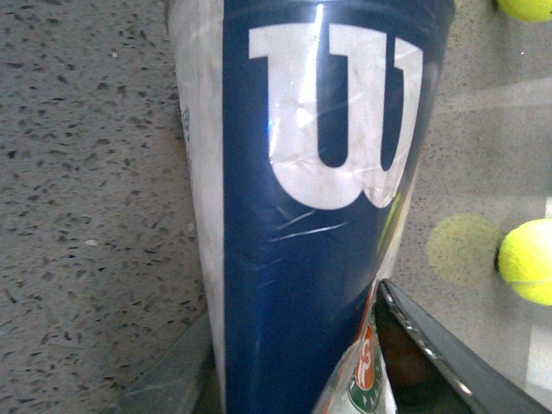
Tell me the distance from the viewpoint to the ball seen at (523, 258).
A. 0.119 metres B. 0.259 metres C. 0.055 metres D. 0.025 metres
Answer:
B.
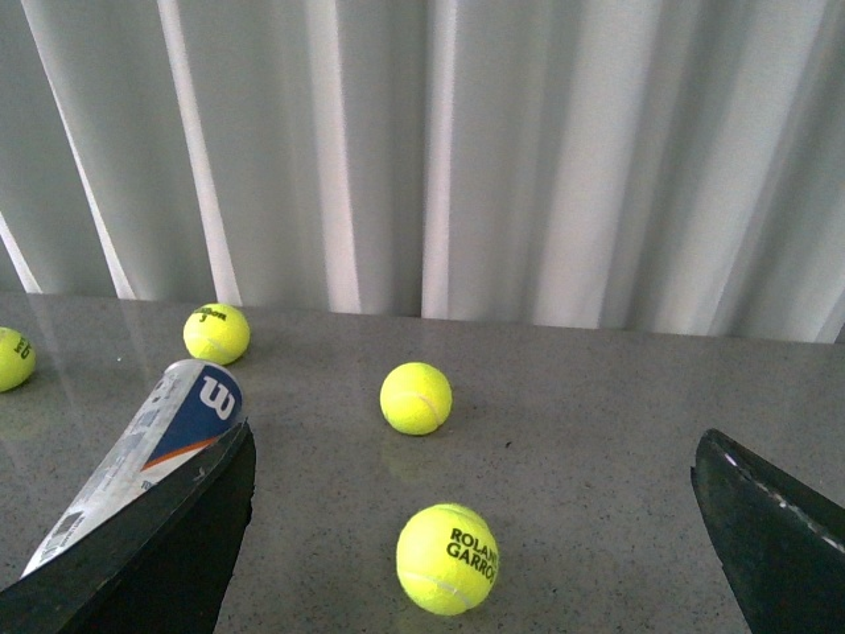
Tell me the distance from the viewpoint to the ball seen at (446, 551).
A. 0.322 metres B. 0.201 metres
Answer:
A.
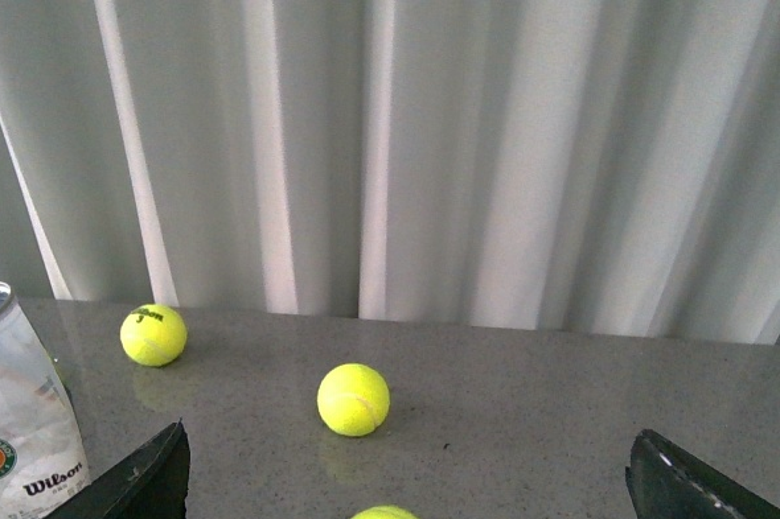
Tell me the distance from the viewpoint to the can seen at (8, 448).
A. 0.035 metres B. 0.070 metres C. 0.280 metres D. 0.140 metres
Answer:
C.
